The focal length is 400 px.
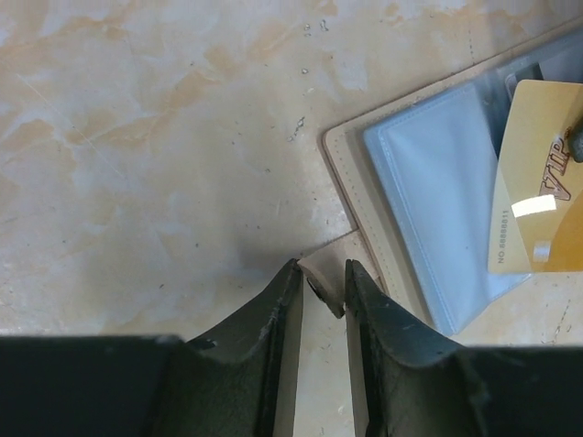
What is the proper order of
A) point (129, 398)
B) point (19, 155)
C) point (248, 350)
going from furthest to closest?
point (19, 155), point (248, 350), point (129, 398)

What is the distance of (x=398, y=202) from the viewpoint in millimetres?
153

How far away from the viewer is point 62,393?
0.104ft

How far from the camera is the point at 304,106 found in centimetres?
15.0

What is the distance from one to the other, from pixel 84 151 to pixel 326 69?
0.089 metres

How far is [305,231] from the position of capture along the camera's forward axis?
0.154 meters

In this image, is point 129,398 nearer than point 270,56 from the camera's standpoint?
Yes

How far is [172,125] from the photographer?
0.139 m

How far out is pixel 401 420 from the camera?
0.175ft

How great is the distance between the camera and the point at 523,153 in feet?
0.534

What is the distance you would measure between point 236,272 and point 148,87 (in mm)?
70

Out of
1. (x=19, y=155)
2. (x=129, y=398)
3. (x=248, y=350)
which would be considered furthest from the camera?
(x=19, y=155)

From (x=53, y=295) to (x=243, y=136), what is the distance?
0.082m

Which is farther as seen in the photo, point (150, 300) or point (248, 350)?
point (150, 300)

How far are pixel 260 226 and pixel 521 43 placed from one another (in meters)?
0.146

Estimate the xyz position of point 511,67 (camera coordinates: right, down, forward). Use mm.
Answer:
(98, -68, 168)

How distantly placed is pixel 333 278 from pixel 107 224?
0.083 meters

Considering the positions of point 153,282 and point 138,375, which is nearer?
point 138,375

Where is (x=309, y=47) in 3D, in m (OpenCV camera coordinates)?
(0.007, -0.064, 0.148)

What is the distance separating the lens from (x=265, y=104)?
0.479 ft

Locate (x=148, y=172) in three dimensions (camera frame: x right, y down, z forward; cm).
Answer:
(-4.8, -1.6, 13.8)

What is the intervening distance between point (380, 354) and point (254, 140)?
0.324ft

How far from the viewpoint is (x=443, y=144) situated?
0.157 metres
